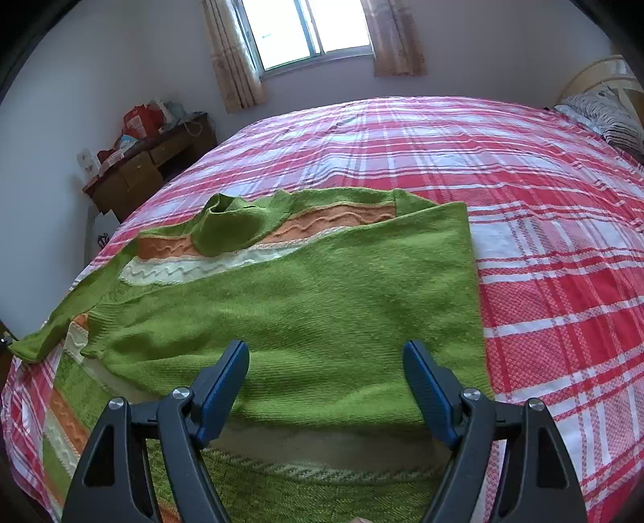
- Need the closer of the surface at (230, 452) and the surface at (184, 358) to the camera.
= surface at (230, 452)
- Please report the distance between the lens and the surface at (392, 242). Report lengths in cm. Leave out the unit.
= 16.3
- In the actual world, the surface at (184, 358) is how far from the surface at (392, 242) in cm? Leave out the unit.
= 15.5
- Camera distance of the surface at (444, 406) in cm? Leave out the unit.
= 6.5
